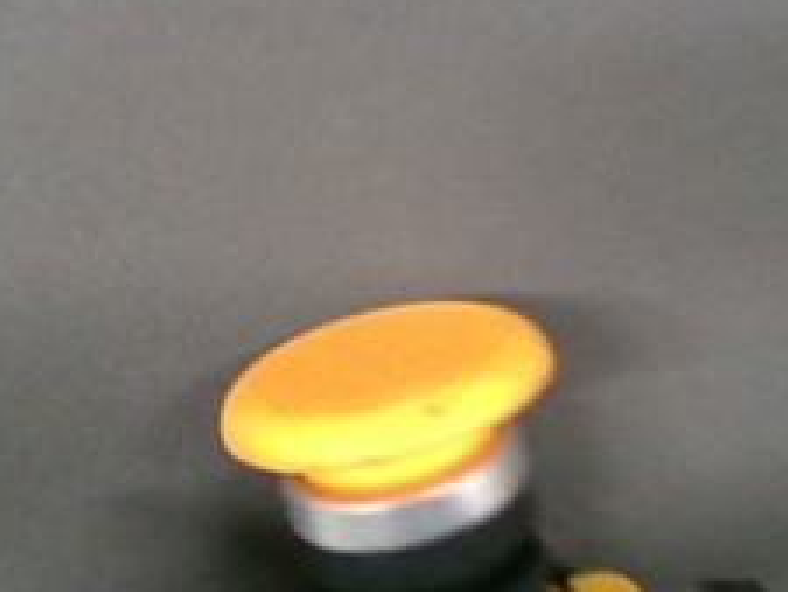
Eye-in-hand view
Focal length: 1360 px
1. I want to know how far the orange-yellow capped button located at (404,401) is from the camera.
6.0 in
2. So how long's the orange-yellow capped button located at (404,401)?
1.5 in
